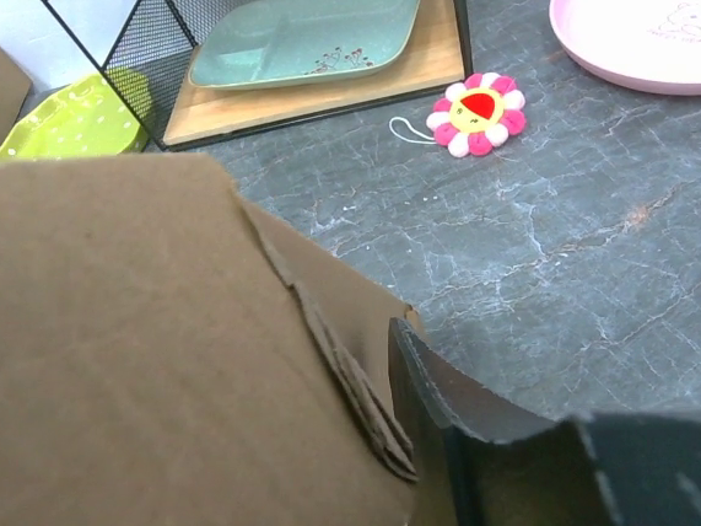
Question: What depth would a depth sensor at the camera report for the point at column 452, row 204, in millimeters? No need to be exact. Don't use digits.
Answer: three hundred thirty-seven millimetres

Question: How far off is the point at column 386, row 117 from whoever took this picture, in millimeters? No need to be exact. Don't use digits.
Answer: four hundred four millimetres

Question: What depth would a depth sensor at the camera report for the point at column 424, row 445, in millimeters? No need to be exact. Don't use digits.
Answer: eighty-four millimetres

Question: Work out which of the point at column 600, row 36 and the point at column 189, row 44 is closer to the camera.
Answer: the point at column 600, row 36

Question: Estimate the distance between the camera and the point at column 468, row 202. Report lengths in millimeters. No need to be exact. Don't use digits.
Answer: three hundred thirty-four millimetres

